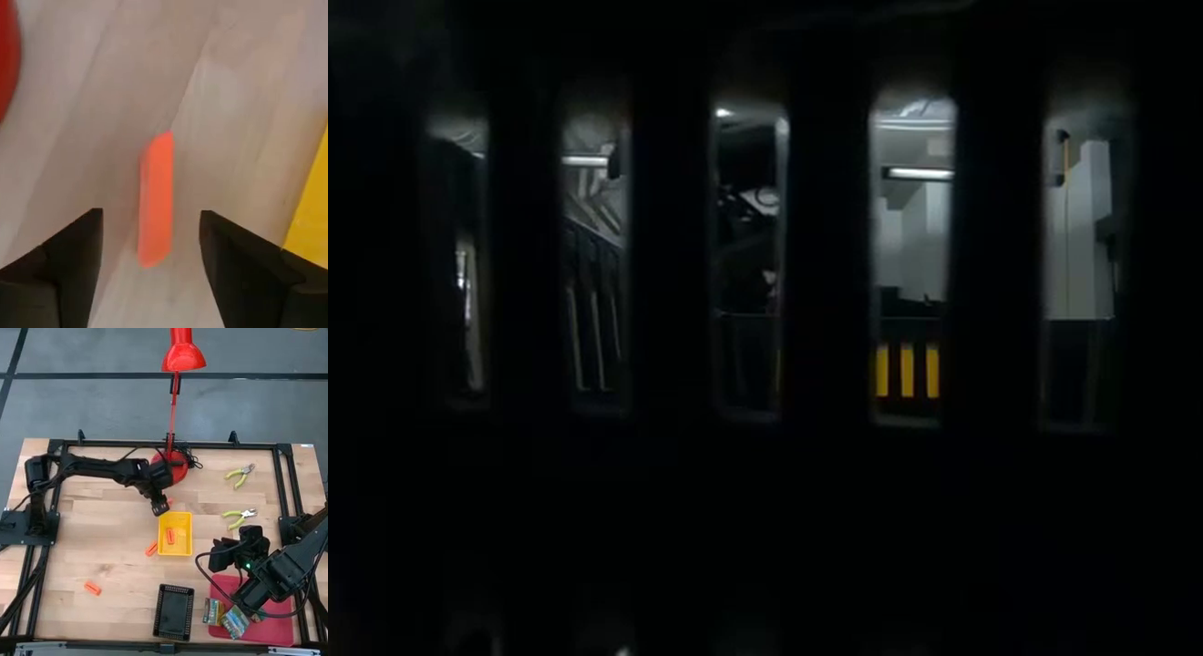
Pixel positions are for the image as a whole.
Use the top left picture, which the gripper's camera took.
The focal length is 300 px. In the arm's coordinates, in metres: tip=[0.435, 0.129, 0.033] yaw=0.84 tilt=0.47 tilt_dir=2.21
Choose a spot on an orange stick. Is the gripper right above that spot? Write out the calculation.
Orange stick: at (156, 198)
Going straight down, the gripper lands at: (136, 217)
Offset right in the image ≈ 0.008 m
Offset up in the image ≈ 0.009 m
Image right, in the arm's axes = (cos(yaw), sin(yaw)) = (cos(0.84), sin(0.84)) = (0.667, 0.745)
Image up, in the arm's axes = (-sin(yaw), cos(yaw)) = (-0.745, 0.667)
Move = offset right · image right + offset up · image up = 0.008 · (0.667, 0.745) + 0.009 · (-0.745, 0.667) = (-0.001, 0.012) m
Target = tip + move = (0.435, 0.129) + (-0.001, 0.012) = (0.434, 0.141) m
Length of the move = √((-0.001)² + 0.012²) = 0.012 m
Lined up (within 0.02 m)? 0.012 < 0.02, so yes
